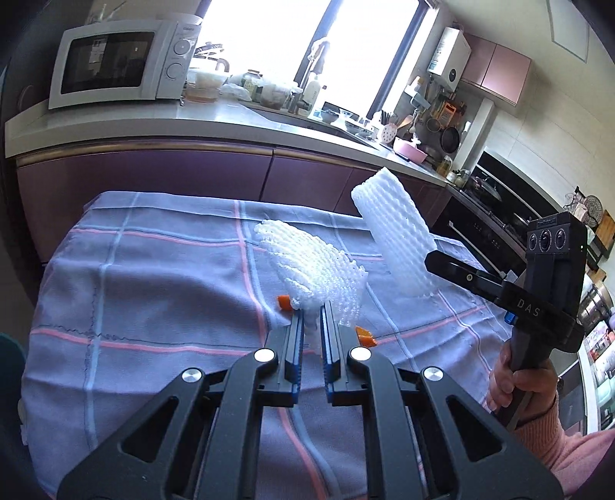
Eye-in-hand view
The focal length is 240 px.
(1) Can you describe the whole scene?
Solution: A table with a blue plaid cloth stands in a kitchen, with pieces of white bubble wrap and something orange above or on it. A black gripper points in from the bottom, and a hand on the right holds another black device marked DAS. Behind the table are a counter with a white microwave, purple cabinets, a sink under a bright window and a cooking area.
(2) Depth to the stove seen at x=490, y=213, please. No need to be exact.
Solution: Roughly 1.27 meters from the viewpoint.
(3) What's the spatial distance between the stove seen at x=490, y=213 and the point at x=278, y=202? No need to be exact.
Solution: It comes to 1.45 meters.
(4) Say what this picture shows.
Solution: A black gripper reaches over a cloth-covered table in a kitchen, with white bubble wrap in front of it and another handheld gripper on the right.
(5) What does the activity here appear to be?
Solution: Handling bubble wrap with grippers
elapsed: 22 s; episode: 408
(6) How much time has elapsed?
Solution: 22 s
